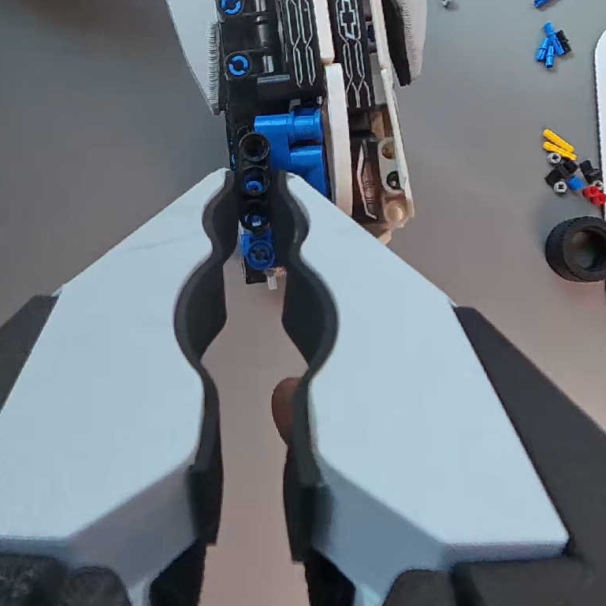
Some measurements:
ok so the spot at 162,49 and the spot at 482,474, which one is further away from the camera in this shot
the spot at 162,49
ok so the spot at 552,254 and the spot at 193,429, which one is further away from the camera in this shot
the spot at 552,254
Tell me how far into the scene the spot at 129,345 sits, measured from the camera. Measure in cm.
8.7 cm
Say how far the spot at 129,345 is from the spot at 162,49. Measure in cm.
37.4 cm
